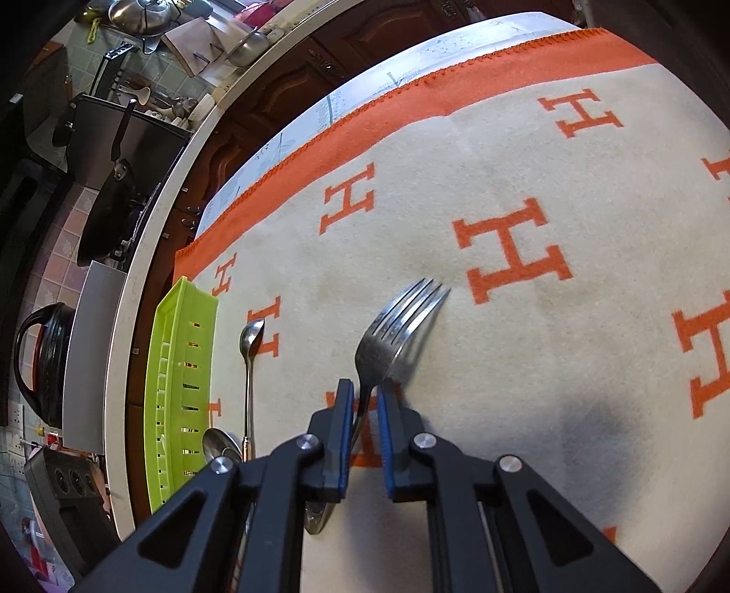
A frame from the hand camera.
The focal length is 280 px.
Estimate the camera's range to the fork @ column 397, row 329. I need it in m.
0.123m from the camera.
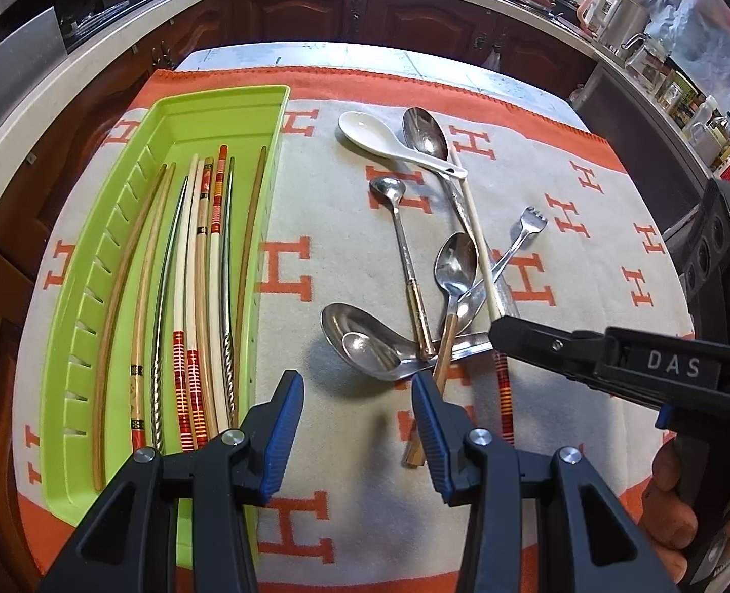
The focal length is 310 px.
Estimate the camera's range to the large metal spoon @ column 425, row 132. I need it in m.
0.227m from the camera.
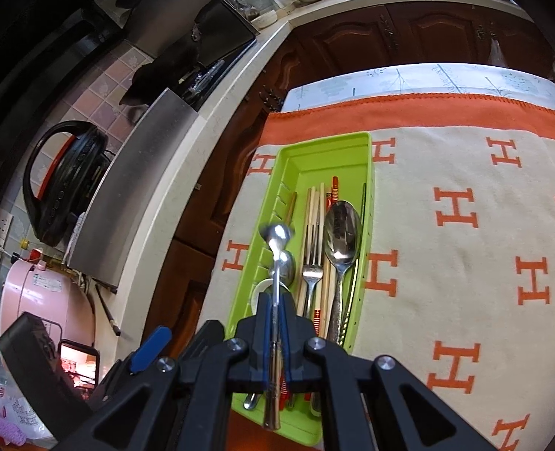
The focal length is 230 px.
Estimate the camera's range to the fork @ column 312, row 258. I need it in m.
0.225m from the camera.
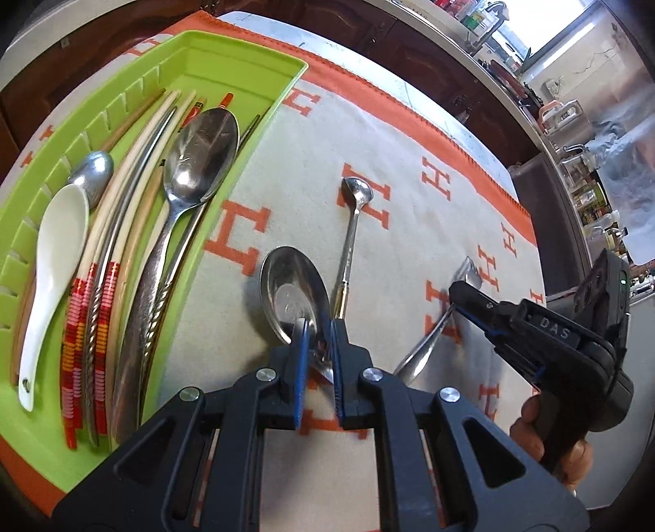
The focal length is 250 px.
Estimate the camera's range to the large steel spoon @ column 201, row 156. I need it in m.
0.131m from the camera.
